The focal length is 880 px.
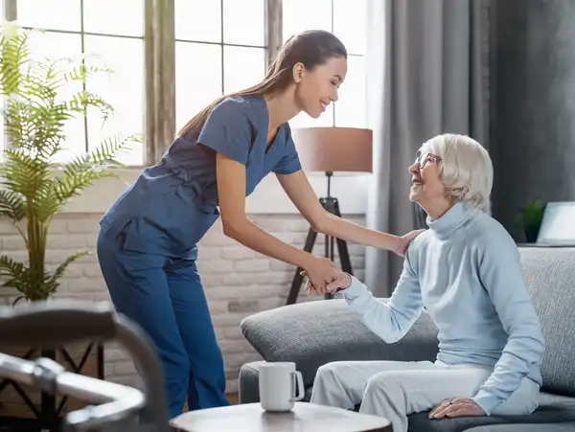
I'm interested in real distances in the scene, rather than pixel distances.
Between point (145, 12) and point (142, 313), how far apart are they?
8.08ft

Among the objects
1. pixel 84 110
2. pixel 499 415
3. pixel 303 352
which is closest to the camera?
pixel 499 415

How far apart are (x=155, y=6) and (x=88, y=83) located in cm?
49

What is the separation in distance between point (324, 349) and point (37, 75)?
1.92 m

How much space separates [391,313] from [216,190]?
0.54 m

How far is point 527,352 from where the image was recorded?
184 cm

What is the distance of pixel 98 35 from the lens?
4074 mm

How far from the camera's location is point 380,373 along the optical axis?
194 centimetres

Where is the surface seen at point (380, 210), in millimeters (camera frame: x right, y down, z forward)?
(469, -29, 4398)

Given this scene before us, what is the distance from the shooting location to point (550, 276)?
7.36ft

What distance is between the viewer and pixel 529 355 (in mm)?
1839

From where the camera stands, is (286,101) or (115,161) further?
(115,161)

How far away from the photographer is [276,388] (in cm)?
168

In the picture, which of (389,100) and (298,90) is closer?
(298,90)

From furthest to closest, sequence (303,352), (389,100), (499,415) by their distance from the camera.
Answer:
(389,100)
(303,352)
(499,415)

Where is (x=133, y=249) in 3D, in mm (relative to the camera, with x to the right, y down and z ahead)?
(-361, 79, 2061)

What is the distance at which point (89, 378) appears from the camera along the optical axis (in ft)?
1.62

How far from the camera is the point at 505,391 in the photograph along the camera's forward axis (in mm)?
1835

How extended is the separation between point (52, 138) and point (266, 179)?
1207mm

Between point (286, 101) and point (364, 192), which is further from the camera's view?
point (364, 192)

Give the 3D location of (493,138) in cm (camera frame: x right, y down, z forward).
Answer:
(115, -44, 493)

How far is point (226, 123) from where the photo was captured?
205 centimetres

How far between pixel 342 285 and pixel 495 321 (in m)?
0.36
